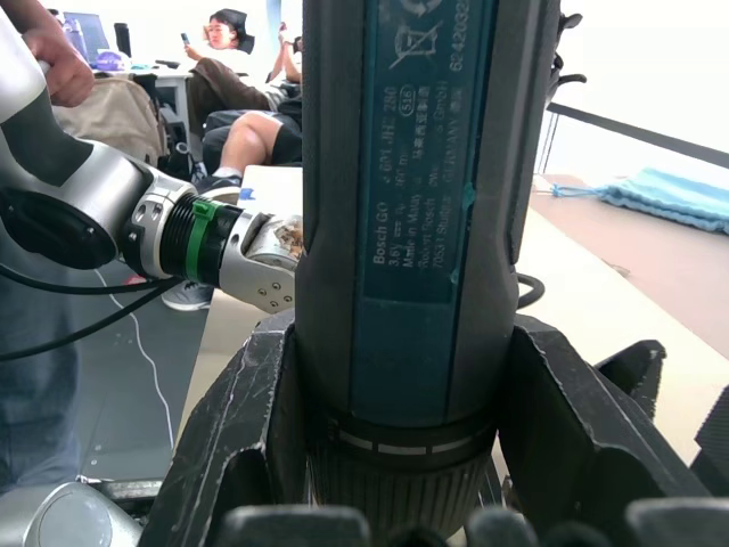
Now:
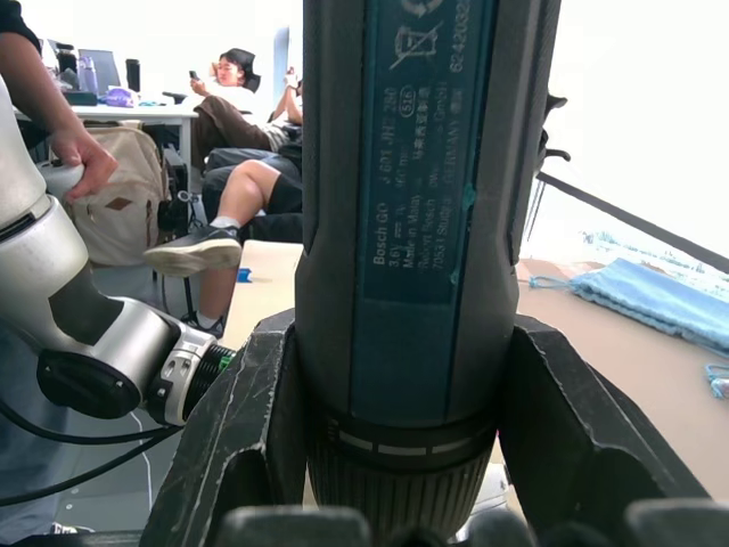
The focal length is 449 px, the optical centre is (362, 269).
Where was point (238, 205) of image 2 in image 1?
[240, 156]
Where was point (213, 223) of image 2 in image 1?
[215, 174]
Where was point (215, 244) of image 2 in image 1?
[219, 192]
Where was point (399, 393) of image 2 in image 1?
on the gripper
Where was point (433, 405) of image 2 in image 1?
on the gripper
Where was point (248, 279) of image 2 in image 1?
[252, 196]
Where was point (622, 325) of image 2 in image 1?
[657, 225]
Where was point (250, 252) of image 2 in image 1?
[252, 175]
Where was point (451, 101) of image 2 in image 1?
on the gripper
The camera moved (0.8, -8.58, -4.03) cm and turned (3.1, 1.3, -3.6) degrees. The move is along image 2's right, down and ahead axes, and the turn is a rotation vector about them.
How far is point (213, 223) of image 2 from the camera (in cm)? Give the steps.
In image 1: (215, 174)
Lens distortion: small
Without the rotation = (215, 174) rotated by (-3.1, -1.3, 3.6) degrees = (211, 189)
Shift in y = 189 - 223 = -34 px
Pixels from centre = 189 - 269 = -80 px
Depth = (focal length × move down - pixels from centre × move ahead) / shift = (449 × (-8.58) - (-80) × (-4.03)) / (-34) = (-3852.42 - 322.4) / (-34) = -4174.82 / (-34) = 122.8 cm
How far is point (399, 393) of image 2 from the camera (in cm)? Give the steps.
In image 1: it moves with the camera, so can't triangulate
Depth ≈ 7.0 cm
